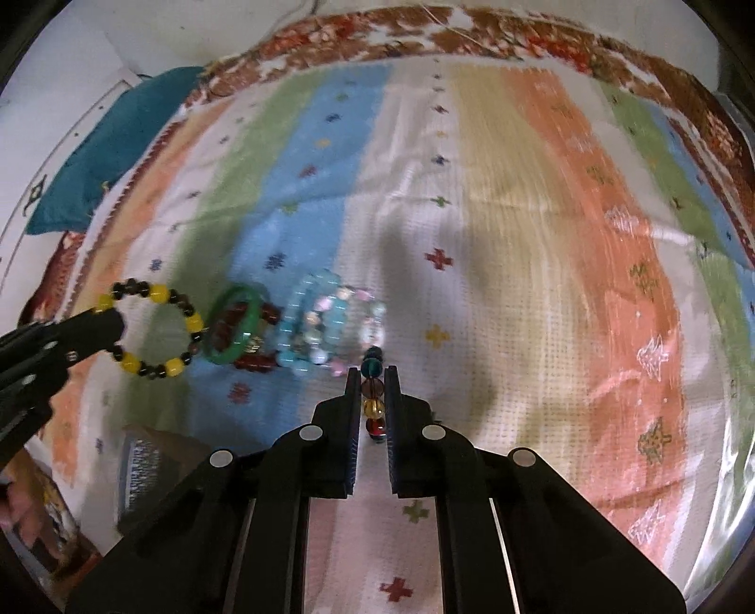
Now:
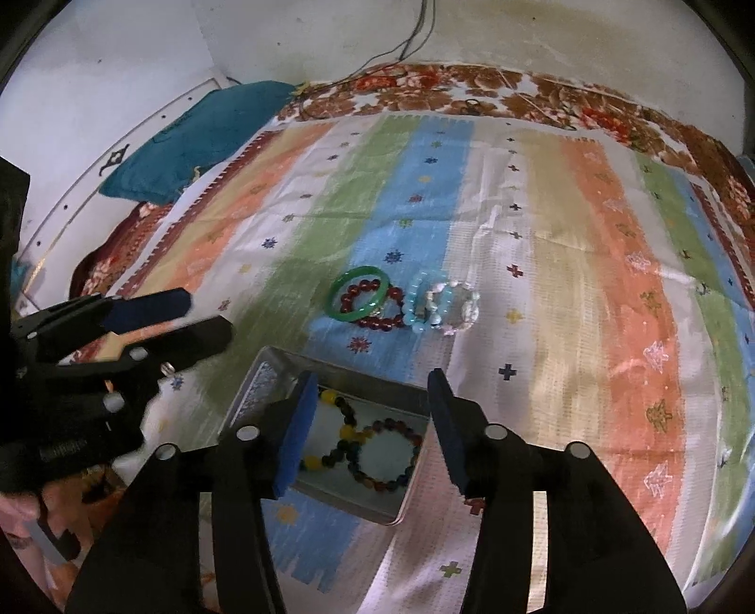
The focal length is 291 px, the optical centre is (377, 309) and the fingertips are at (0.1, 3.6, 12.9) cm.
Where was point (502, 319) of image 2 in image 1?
[420, 342]
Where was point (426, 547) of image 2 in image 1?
out of view
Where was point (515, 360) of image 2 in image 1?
[441, 405]
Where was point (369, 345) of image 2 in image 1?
[250, 394]
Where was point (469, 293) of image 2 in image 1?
[367, 306]
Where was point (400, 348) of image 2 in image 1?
[284, 397]
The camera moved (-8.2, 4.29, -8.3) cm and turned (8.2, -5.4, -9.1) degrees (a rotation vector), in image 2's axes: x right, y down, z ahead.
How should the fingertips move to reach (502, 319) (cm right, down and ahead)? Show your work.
Same point in image 1: (420, 342)
Lens distortion: small
Without the rotation = (420, 342) rotated by (-8.2, 5.4, 9.1) degrees = (441, 395)
Parallax in y = 395 - 319 = 76 px
Pixels from centre = 395 - 309 = 86 px
Depth = (focal length · move down - pixels from centre · move ahead) / parallax = (291 · 4.29 - 86 · (-8.3)) / 76 = (1248.39 - (-713.8)) / 76 = 1962.19 / 76 = 25.8 cm
Right of the camera ≈ 11.9 cm
Down from the camera ≈ 1.0 cm
Offset = (right, down, depth) - fingertips = (11.9, 1.0, 25.8) - (0.1, 3.6, 12.9) = (11.8, -2.6, 12.9) cm
Between the fingers? no
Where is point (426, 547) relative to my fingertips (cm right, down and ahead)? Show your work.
Same point in image 1: out of view, so can't triangulate
Depth ≈ 16.0 cm
Right of the camera ≈ 3.7 cm
Down from the camera ≈ 17.8 cm
Offset = (right, down, depth) - fingertips = (3.7, 17.8, 16.0) - (0.1, 3.6, 12.9) = (3.6, 14.2, 3.1) cm
Between the fingers? no
